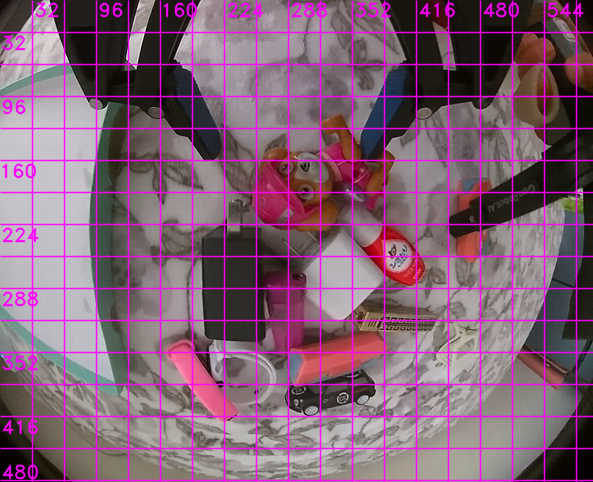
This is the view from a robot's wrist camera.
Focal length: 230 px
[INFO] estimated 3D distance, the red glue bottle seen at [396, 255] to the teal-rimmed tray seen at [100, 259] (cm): 18
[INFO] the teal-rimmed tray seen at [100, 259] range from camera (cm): 10
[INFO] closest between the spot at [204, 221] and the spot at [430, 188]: spot at [204, 221]
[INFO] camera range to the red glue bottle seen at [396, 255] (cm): 13
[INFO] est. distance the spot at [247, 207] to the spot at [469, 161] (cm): 19
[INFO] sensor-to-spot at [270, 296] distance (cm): 11
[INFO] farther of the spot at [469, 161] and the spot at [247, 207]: spot at [469, 161]
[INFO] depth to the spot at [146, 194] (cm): 12
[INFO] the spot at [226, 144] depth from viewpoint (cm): 12
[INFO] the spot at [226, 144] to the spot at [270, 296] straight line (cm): 9
